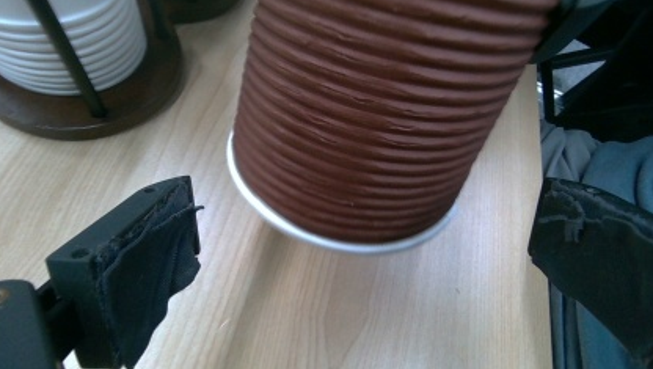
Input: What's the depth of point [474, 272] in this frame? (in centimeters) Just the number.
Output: 20.6
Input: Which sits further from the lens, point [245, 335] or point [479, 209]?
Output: point [479, 209]
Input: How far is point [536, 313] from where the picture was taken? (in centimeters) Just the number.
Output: 20.5
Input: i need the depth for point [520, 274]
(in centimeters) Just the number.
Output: 21.4
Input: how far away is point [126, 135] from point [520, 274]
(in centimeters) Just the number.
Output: 25.0
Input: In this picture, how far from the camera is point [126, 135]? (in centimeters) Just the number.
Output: 18.8
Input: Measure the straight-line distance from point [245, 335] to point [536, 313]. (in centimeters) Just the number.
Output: 17.2
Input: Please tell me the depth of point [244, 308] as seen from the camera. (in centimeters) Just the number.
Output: 16.7
